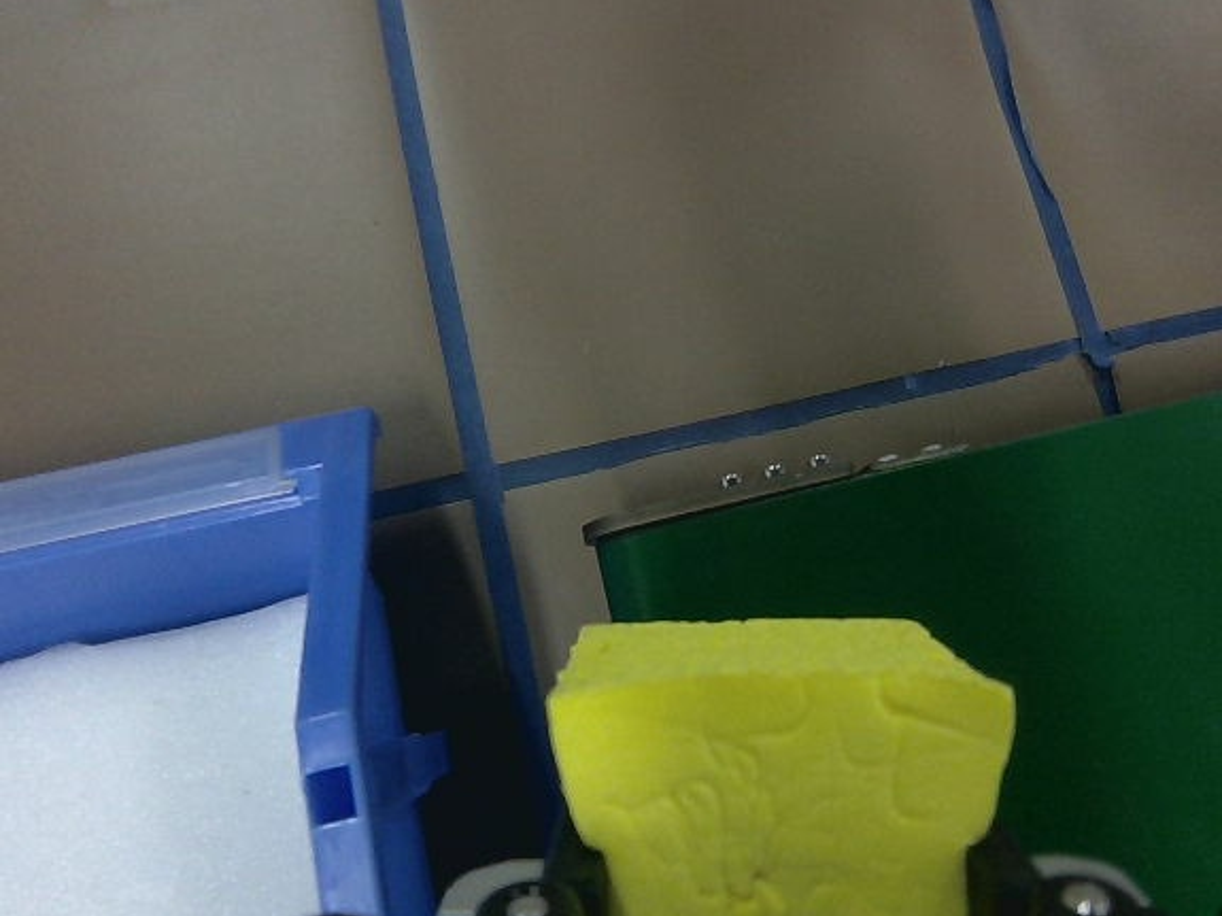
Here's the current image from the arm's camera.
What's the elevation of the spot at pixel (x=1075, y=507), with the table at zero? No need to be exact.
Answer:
Its height is 7 cm.
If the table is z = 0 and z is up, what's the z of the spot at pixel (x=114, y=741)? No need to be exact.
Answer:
Its height is 3 cm.
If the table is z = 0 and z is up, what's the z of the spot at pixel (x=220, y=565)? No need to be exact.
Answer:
Its height is 5 cm.
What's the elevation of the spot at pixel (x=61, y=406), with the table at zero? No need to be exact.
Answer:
It's 0 cm up.
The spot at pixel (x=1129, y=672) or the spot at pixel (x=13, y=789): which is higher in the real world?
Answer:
The spot at pixel (x=1129, y=672) is higher.
